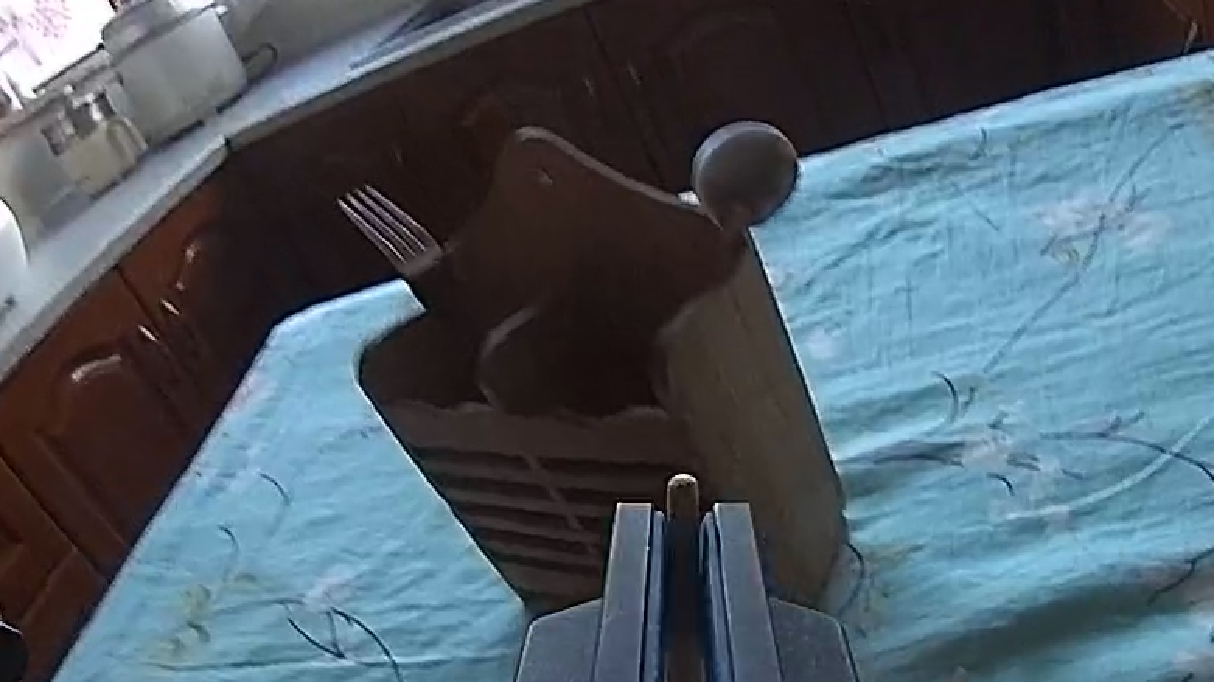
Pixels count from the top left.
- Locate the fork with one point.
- x=387, y=229
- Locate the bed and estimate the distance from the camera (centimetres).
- Bed not visible.
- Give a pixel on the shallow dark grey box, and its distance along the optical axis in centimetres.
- Not in view.
